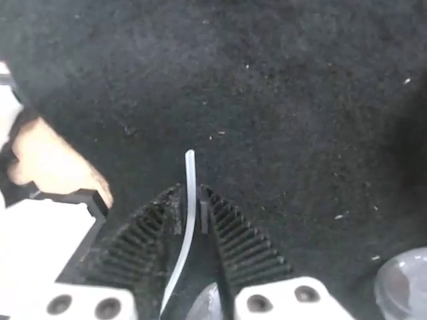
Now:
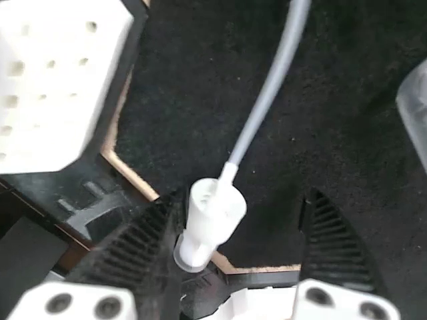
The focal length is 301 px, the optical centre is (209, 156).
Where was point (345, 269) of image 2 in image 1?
on the gripper
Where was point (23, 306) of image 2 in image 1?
out of view
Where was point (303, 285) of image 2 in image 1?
on the gripper
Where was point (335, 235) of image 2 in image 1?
on the gripper
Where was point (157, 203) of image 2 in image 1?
on the gripper
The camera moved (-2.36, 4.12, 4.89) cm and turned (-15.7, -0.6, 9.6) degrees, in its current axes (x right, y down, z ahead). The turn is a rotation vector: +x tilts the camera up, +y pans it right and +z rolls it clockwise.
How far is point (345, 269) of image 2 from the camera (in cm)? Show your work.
Same point in image 1: it moves with the camera, so can't triangulate
Depth ≈ 8.6 cm
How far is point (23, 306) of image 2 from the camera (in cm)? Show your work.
Same point in image 1: out of view, so can't triangulate
Depth ≈ 7.2 cm
